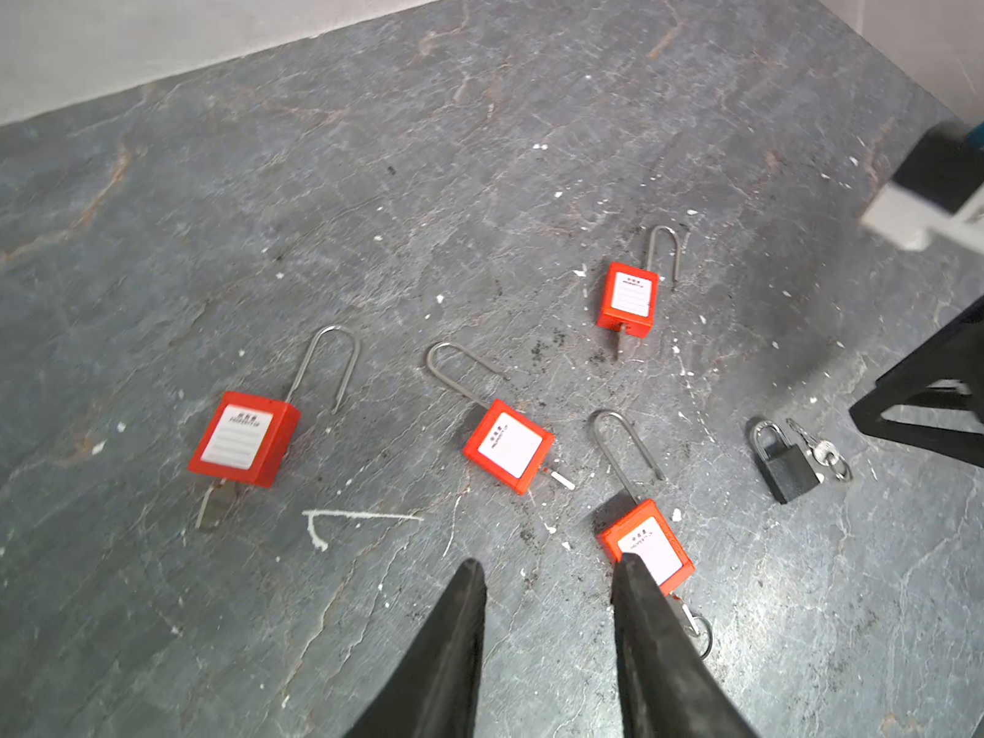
How far are the tips of the gripper jaws from the black padlock @ (790, 475), in inches? Leave out the unit.
10.0
If you want to line up with the red padlock @ (630, 293), is it a left or a right move?
right
How far ahead of the fingertips is the red padlock @ (630, 293), measured along the gripper's pointing direction, in inches? Leave out the unit.
9.2
